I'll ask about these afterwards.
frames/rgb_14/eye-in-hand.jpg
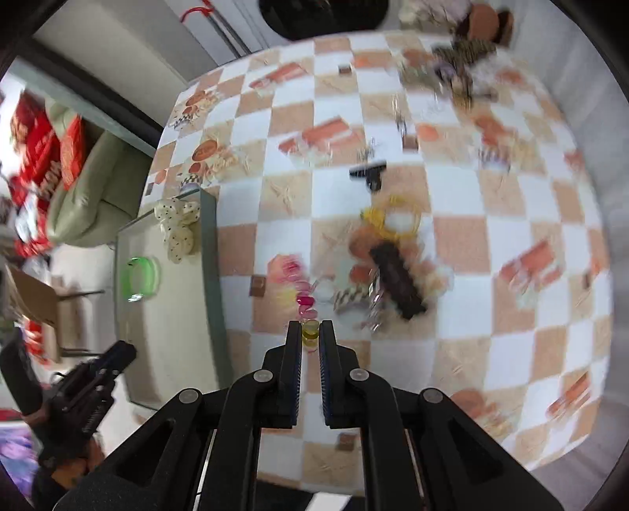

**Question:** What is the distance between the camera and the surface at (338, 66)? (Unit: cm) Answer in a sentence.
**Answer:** Measured from the camera, the surface at (338, 66) is 28.7 centimeters away.

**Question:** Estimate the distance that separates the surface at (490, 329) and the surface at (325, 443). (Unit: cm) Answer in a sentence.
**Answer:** As the crow flies, the surface at (490, 329) to the surface at (325, 443) is 21.7 centimeters.

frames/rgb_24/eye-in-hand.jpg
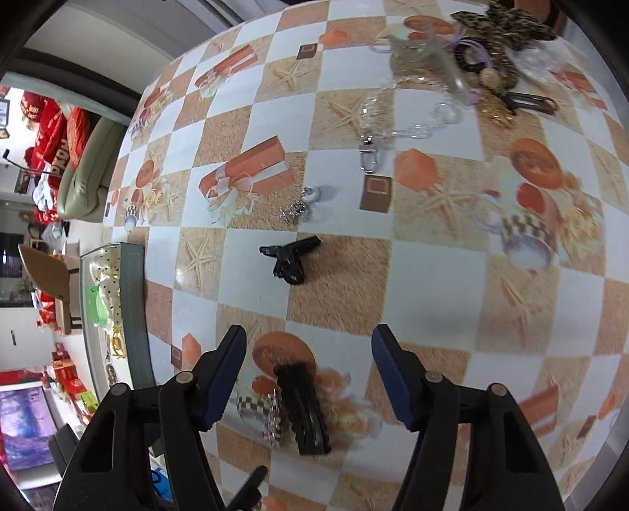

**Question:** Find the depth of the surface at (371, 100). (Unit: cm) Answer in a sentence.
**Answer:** The camera's distance to the surface at (371, 100) comes out to 15.1 centimeters.

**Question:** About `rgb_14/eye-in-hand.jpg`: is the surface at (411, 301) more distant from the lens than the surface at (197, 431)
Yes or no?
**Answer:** yes

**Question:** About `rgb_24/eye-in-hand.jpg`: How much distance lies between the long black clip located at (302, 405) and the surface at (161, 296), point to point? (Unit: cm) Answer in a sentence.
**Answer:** distance from the long black clip located at (302, 405) to the surface at (161, 296) is roughly 18.6 centimeters

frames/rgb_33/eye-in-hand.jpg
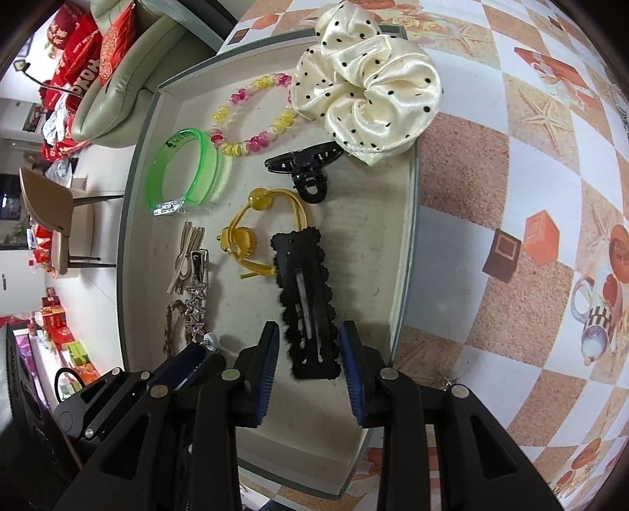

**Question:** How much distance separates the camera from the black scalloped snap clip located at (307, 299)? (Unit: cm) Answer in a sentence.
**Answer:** In this image, the depth of the black scalloped snap clip located at (307, 299) is roughly 12.4 centimeters.

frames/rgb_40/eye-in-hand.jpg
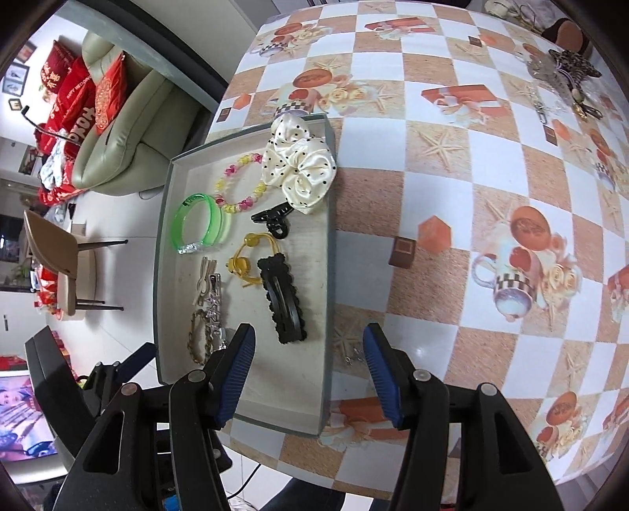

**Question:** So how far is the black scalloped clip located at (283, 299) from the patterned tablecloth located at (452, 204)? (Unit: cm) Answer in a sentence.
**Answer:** The direct distance between the black scalloped clip located at (283, 299) and the patterned tablecloth located at (452, 204) works out to 17.3 centimeters.

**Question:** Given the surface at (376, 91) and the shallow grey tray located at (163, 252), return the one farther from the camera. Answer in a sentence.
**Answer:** Depth comparison of the surface at (376, 91) and the shallow grey tray located at (163, 252): the farther is the shallow grey tray located at (163, 252).

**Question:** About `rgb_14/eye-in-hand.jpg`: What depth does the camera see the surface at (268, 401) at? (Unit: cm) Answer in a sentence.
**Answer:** From the look of it, the surface at (268, 401) is 6.8 centimeters from the camera.

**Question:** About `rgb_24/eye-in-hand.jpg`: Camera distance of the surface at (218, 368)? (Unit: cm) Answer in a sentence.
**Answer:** The surface at (218, 368) has a depth from the camera of 8.0 centimeters.

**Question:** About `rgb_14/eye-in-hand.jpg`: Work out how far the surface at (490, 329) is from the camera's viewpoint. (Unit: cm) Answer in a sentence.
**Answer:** From where the picture was taken, the surface at (490, 329) is about 19.3 centimeters away.

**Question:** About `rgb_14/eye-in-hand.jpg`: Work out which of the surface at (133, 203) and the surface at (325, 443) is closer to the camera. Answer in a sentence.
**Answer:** Of the surface at (325, 443) and the surface at (133, 203), the one nearer the lens is the surface at (325, 443).

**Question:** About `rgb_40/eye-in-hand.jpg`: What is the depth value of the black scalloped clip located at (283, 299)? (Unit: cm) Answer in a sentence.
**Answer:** From where the picture was taken, the black scalloped clip located at (283, 299) is about 21.4 centimeters away.

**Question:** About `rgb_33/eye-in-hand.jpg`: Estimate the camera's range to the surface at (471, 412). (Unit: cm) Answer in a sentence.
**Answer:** The depth of the surface at (471, 412) is 5.3 centimeters.

